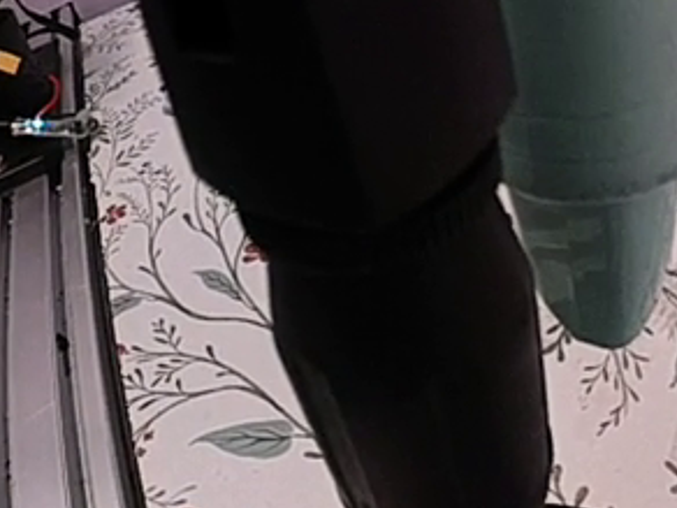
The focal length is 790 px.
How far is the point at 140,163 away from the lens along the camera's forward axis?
1.303 feet

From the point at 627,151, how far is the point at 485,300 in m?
0.03

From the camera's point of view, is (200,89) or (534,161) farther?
(534,161)

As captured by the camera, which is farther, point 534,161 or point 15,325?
point 15,325

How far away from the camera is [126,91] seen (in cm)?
47.4

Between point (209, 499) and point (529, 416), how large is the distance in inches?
7.03

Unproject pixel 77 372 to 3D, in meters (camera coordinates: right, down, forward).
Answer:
(-0.098, 0.044, 0.284)

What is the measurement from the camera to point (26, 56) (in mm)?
459

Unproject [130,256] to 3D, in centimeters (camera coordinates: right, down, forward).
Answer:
(-9.0, 0.1, 33.4)

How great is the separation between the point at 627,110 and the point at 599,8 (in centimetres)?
1.2

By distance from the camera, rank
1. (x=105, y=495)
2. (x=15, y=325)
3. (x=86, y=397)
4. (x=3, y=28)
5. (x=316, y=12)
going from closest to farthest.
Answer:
(x=316, y=12), (x=105, y=495), (x=86, y=397), (x=15, y=325), (x=3, y=28)

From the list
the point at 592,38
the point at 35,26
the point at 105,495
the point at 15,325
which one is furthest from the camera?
the point at 35,26

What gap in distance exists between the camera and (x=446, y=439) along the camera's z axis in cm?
6.3

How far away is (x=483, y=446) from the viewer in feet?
0.21

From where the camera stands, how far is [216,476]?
0.769 feet

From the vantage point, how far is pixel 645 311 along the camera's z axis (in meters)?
0.10

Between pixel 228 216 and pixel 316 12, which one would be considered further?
pixel 228 216

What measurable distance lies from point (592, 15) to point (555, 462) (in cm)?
16.7

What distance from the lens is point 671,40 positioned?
0.07 metres

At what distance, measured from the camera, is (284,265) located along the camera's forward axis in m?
0.05

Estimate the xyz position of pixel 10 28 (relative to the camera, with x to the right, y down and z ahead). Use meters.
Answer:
(-0.205, -0.138, 0.449)

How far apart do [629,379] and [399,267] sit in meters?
0.19
